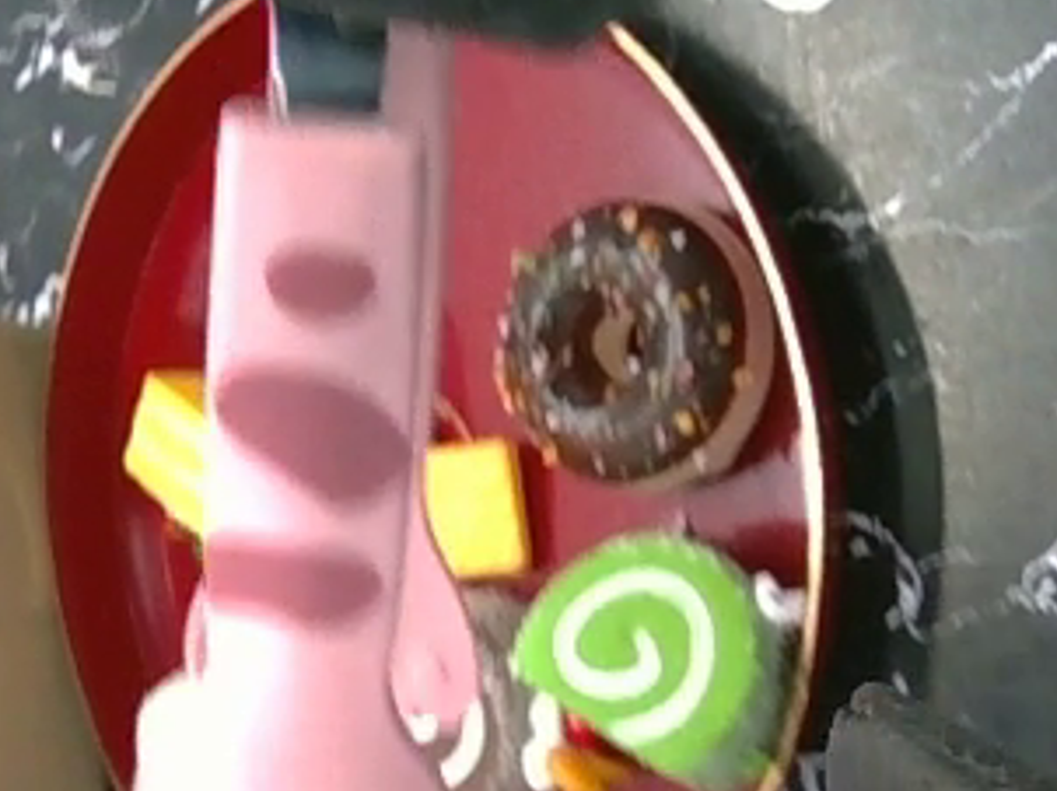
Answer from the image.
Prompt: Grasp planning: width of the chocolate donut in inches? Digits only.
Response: 2.6

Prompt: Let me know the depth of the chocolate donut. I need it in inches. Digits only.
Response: 13.7

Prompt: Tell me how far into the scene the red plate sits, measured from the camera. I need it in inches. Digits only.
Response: 15.3

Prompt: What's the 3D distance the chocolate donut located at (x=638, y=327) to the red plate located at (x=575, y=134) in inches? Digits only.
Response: 2.7

